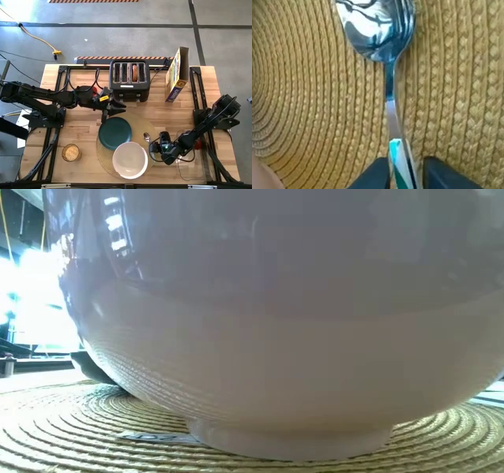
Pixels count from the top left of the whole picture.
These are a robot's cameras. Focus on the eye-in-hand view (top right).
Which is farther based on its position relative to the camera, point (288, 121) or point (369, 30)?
point (288, 121)

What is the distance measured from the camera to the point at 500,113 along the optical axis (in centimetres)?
8.7

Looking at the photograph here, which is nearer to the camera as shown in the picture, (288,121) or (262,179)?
(262,179)

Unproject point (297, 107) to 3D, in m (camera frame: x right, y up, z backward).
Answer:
(-0.042, -0.007, -0.159)

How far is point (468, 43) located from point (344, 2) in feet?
0.161

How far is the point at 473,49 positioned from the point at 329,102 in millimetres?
72

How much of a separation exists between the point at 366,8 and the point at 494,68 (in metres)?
0.049

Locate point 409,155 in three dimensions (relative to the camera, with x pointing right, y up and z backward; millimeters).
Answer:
(11, -22, -109)

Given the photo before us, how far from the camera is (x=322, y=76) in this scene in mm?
142

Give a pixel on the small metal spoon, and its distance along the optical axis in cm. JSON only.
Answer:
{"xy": [373, 1], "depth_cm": 10.8}

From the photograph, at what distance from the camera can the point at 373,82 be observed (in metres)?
0.121

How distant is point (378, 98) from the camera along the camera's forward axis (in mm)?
121

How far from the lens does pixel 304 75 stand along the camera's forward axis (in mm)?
152

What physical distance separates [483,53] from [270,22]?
0.121 m

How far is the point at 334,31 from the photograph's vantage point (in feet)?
0.439

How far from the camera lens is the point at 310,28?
0.474 ft

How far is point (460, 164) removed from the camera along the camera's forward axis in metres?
0.098

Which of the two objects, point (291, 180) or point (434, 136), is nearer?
point (434, 136)
